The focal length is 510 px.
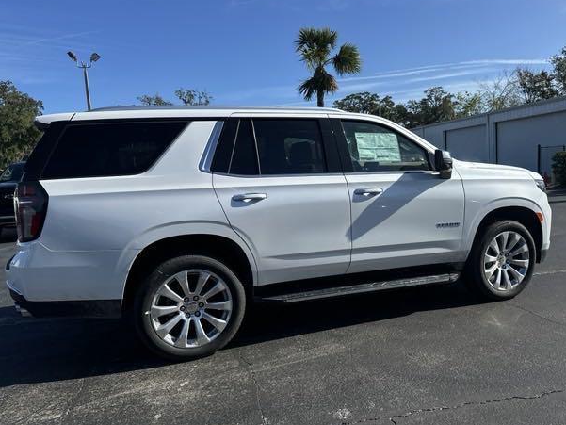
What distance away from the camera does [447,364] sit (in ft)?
12.8

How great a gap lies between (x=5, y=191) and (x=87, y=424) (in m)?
8.80

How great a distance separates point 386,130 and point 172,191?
2.19 meters

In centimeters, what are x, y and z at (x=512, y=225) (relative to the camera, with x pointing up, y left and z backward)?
(-13, -235, -519)

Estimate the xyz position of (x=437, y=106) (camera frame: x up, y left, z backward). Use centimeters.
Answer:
(1384, -2008, -6618)

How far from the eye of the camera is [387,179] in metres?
4.68

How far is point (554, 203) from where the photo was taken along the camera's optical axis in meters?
14.7

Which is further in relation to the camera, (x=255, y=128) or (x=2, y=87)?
(x=2, y=87)

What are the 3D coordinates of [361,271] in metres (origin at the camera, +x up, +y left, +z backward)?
(-0.54, -0.71, -4.66)

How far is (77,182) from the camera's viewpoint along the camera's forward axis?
3.82 metres

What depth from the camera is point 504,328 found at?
15.1 feet

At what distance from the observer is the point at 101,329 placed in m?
5.03

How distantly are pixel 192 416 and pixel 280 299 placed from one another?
131 cm

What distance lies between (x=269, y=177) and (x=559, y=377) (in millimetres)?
2628

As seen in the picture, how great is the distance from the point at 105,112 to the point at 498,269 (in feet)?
13.3

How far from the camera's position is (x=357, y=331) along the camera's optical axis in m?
4.68

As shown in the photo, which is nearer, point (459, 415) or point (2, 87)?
point (459, 415)

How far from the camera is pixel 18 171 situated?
1199 cm

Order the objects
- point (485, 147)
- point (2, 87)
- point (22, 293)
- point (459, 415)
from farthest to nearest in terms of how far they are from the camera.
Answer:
1. point (2, 87)
2. point (485, 147)
3. point (22, 293)
4. point (459, 415)

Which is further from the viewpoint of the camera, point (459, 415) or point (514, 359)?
point (514, 359)

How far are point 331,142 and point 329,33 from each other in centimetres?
1583

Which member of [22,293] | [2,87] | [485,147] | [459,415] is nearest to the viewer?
[459,415]

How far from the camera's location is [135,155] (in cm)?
403
